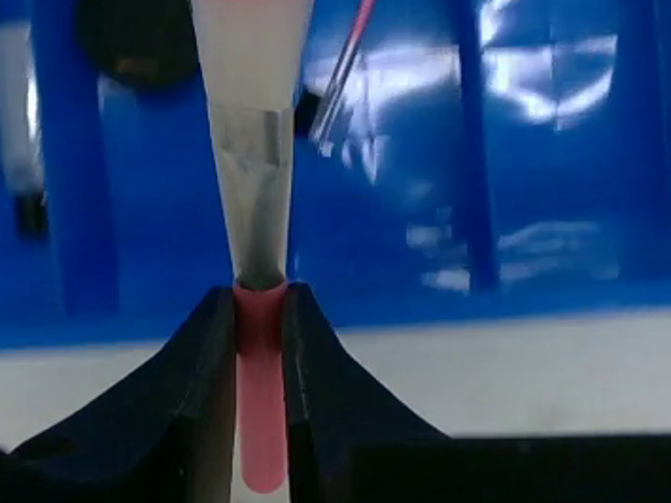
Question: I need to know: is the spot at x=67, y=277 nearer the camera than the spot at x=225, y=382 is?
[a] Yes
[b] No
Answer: b

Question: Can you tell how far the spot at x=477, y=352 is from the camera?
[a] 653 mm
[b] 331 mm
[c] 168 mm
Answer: b

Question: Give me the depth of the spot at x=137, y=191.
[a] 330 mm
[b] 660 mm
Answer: a

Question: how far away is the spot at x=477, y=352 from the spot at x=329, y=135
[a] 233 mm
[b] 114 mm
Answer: b

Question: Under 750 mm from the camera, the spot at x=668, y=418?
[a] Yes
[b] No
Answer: a

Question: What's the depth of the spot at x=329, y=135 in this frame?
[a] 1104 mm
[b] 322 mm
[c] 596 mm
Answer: b

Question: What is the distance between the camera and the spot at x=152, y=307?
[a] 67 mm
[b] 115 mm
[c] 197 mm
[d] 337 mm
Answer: d

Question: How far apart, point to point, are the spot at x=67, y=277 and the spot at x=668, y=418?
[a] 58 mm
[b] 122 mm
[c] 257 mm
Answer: c

